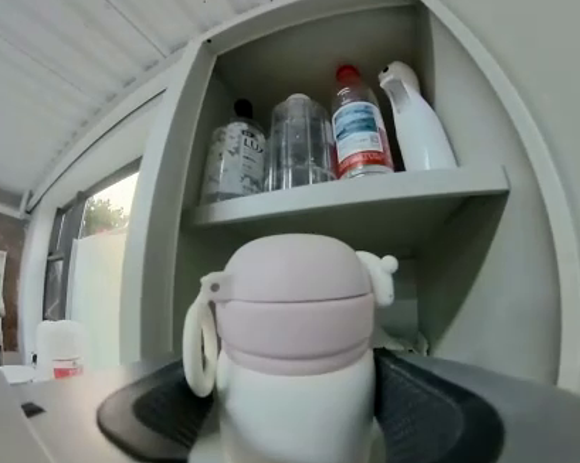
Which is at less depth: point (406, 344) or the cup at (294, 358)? That's the cup at (294, 358).
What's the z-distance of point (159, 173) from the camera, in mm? I'd estimate 156 mm.
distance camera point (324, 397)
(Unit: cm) 5.7 cm.
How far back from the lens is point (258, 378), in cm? About 6.1 cm.
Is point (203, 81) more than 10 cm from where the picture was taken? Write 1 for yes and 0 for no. 1
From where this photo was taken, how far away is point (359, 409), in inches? 2.4 in from the camera.
